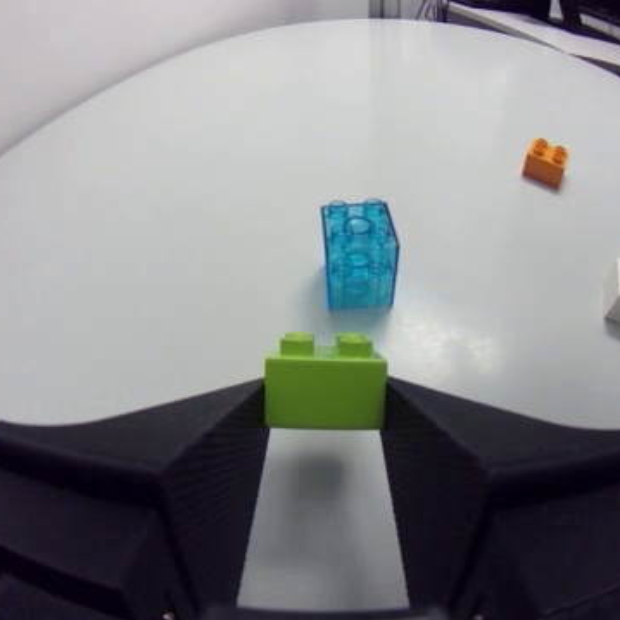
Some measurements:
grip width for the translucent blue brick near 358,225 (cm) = 3.1
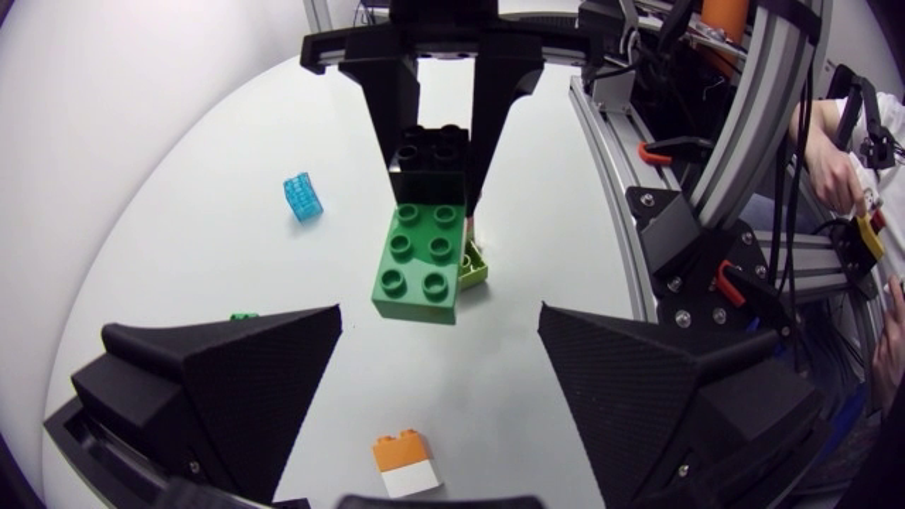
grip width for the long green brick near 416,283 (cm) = 3.0
